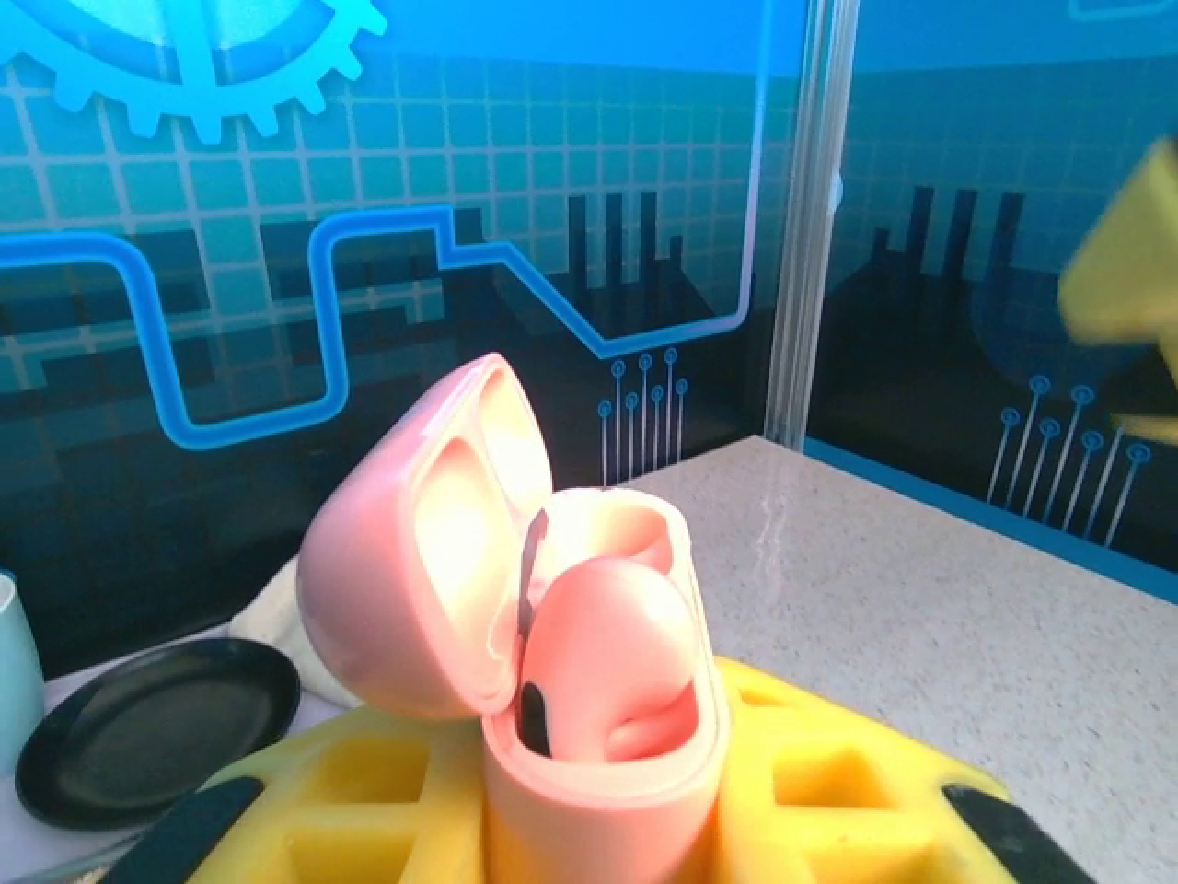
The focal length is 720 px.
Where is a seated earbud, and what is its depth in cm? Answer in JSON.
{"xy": [612, 652], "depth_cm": 6.0}
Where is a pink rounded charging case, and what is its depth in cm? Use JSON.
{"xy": [431, 560], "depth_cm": 5.6}
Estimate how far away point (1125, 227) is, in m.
0.159
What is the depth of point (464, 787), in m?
0.063
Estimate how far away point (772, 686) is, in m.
0.077
